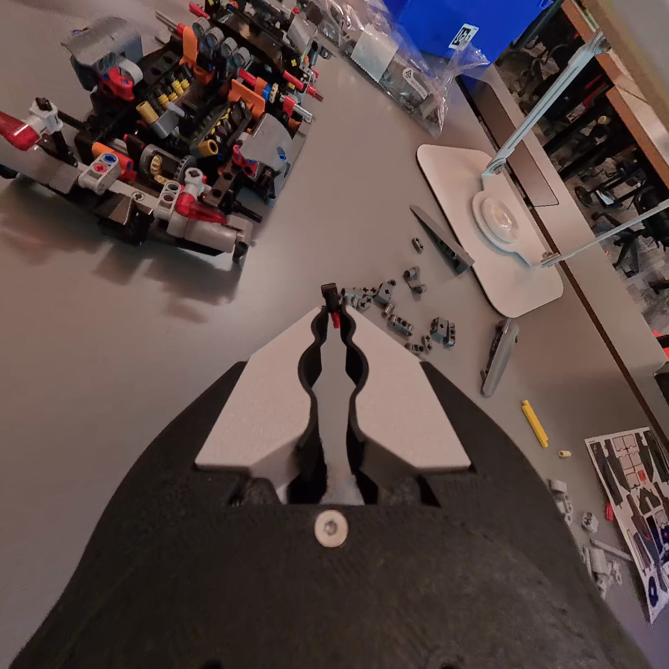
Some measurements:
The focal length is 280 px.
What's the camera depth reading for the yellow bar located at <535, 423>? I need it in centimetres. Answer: 25.9
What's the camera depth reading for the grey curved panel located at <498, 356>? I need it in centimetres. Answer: 25.9
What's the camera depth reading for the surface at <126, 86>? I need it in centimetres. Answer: 15.3
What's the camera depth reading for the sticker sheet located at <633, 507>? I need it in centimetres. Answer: 28.6
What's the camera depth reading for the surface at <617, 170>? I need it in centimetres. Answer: 319.1
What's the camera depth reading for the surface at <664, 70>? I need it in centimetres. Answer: 18.8
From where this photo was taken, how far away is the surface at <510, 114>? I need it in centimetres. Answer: 49.7
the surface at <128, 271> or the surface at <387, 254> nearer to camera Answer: surface at <128, 271>
